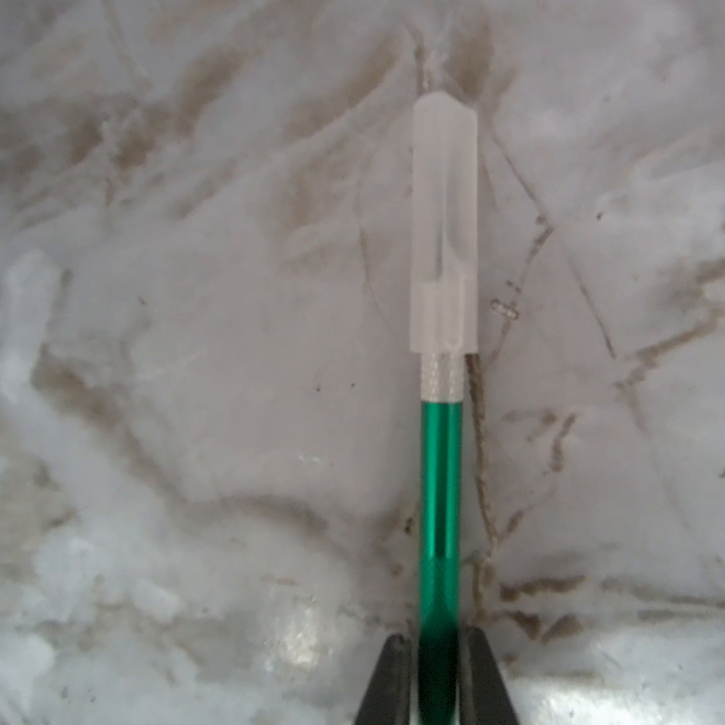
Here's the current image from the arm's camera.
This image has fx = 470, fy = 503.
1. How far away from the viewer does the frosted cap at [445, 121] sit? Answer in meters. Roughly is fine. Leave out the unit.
0.09
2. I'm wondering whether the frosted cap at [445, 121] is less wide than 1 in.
yes
